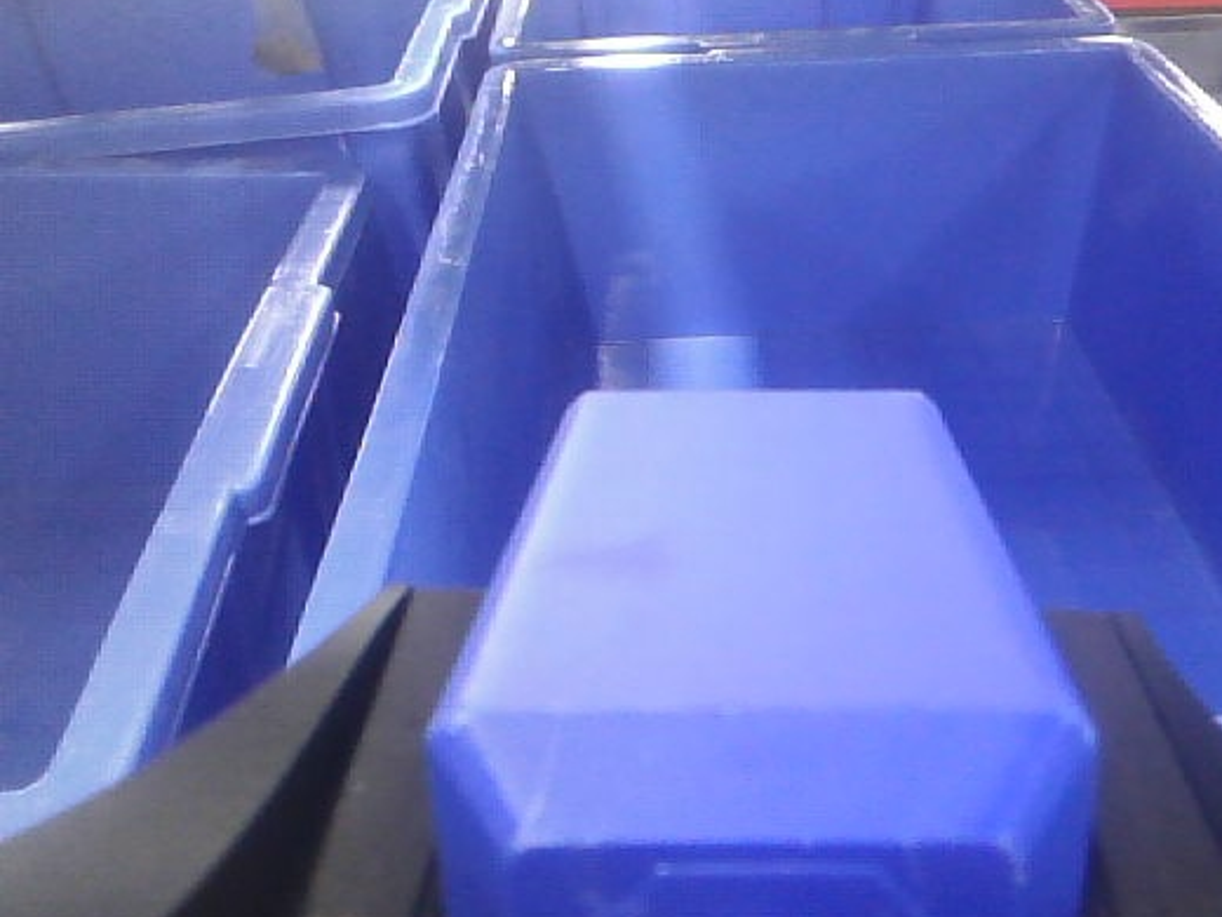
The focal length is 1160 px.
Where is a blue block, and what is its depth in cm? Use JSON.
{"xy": [753, 621], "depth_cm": 8.6}
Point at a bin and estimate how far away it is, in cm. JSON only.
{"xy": [1220, 363], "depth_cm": 51.9}
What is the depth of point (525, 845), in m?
0.065
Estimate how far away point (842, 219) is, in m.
0.666
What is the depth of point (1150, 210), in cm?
58.7
